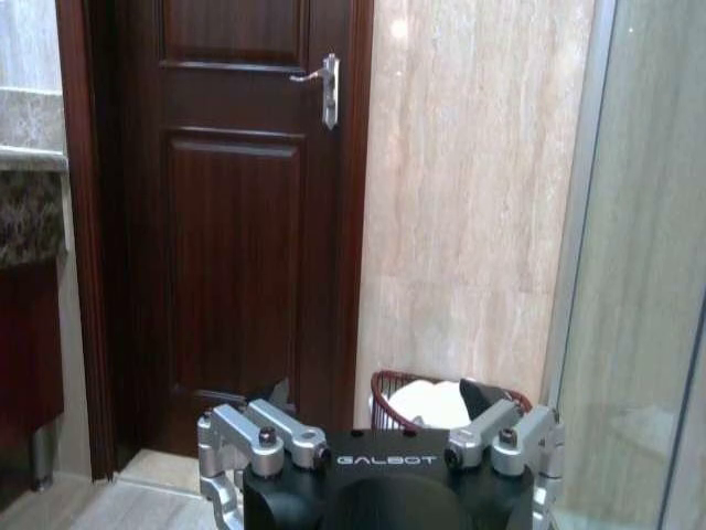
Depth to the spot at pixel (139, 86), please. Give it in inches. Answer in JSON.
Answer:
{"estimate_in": 40.5}
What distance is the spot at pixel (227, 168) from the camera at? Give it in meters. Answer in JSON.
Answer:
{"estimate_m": 1.038}
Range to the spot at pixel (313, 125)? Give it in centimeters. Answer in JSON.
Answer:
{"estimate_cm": 99.3}
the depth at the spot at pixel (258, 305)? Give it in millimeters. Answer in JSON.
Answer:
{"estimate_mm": 1094}
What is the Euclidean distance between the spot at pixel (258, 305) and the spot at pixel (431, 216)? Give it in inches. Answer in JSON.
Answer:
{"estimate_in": 21.9}
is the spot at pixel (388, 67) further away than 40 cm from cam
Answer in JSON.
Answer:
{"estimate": true}
